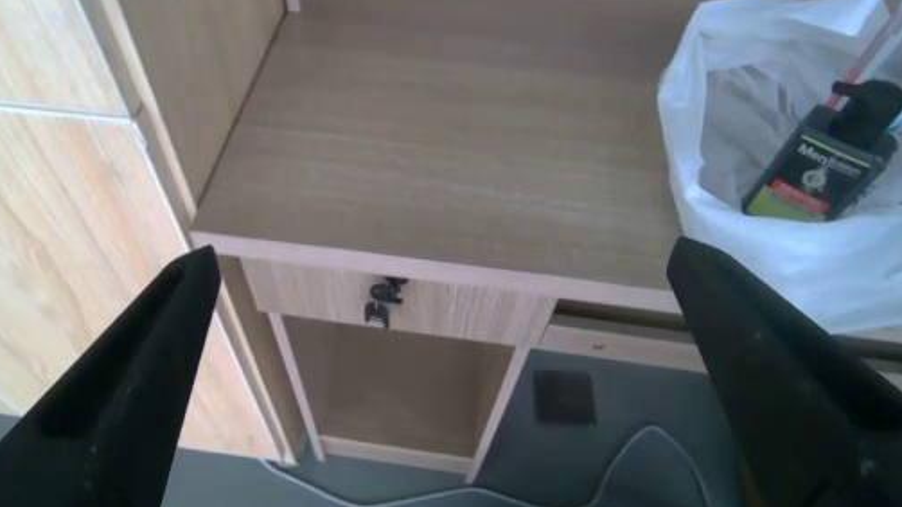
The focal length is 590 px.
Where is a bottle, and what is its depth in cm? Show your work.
Pixel: (836, 153)
Opposite edges: (796, 128), (867, 186)
Size in pixels = √((867 - 796)² + (186 - 128)²) = 92 px
True size ≈ 6.6 cm
Depth = focal length × true size / size in pixels = 590 × 6.6 / 92 = 42.3 cm
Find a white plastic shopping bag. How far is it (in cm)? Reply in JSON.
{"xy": [859, 266], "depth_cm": 39.6}
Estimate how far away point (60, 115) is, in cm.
40.9
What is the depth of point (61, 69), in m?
0.38
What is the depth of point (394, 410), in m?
1.04
